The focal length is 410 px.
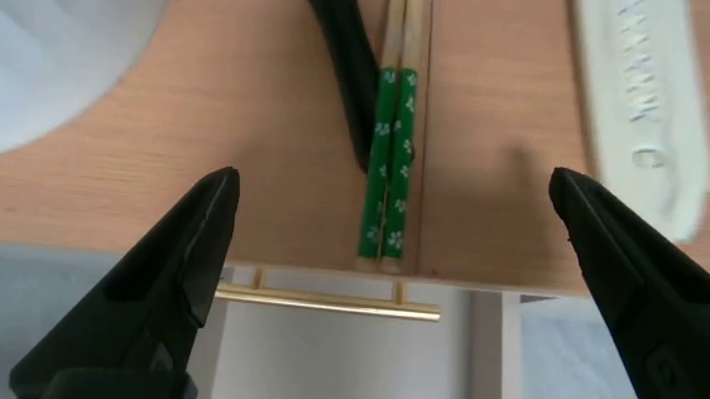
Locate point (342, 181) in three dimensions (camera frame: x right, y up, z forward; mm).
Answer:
(-4, 7, 157)

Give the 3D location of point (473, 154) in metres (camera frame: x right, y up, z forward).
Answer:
(0.045, 0.017, 0.154)

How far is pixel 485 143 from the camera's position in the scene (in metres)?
0.156

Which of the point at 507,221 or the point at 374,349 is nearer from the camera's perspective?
the point at 507,221

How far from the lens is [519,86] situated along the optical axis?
0.162m

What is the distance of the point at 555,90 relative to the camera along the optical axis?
0.163m

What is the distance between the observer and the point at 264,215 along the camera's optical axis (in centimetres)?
15.6

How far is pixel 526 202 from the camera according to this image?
0.492 feet

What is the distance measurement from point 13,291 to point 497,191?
3.782ft

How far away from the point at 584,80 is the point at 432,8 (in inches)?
2.67

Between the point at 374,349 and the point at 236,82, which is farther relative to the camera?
the point at 374,349

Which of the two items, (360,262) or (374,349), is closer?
(360,262)

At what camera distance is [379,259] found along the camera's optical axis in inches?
5.55

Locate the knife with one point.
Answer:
(641, 89)

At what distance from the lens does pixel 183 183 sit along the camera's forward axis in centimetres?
15.9

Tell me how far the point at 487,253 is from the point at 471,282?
0.47 inches

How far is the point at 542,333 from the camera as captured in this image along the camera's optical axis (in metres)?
0.861

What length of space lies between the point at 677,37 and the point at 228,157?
183 millimetres
